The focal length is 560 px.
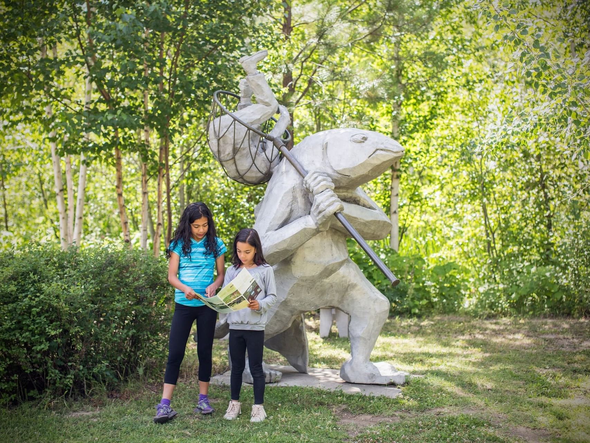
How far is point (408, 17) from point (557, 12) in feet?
8.95

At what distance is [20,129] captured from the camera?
9.80 meters

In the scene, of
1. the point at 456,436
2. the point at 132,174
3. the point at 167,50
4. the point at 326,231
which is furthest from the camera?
the point at 132,174

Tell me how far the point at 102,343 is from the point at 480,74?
307 inches

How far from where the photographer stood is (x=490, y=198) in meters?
9.62

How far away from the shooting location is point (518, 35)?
4.83m

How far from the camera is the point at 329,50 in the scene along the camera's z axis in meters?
7.94

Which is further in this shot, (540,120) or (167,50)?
(167,50)

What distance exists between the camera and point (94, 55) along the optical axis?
20.8 ft

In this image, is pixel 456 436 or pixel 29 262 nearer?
pixel 456 436

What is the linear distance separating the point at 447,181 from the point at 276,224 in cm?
680

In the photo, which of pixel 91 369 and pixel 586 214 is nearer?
pixel 91 369

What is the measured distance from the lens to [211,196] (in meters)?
9.71

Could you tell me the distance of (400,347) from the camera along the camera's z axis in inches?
254

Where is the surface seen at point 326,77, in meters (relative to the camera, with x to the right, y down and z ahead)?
(0.44, -2.02, 7.81)

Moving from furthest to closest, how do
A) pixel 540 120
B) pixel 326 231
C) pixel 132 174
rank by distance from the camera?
pixel 132 174, pixel 540 120, pixel 326 231

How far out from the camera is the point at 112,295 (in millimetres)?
4539

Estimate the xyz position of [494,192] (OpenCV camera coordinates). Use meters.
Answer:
(3.31, -0.48, 9.26)

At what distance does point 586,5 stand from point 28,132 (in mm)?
8722

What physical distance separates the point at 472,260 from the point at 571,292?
1882mm

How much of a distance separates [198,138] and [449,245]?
16.2 ft

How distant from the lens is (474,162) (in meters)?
9.48

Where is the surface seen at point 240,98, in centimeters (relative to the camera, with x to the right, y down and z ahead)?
(-45, -101, 459)
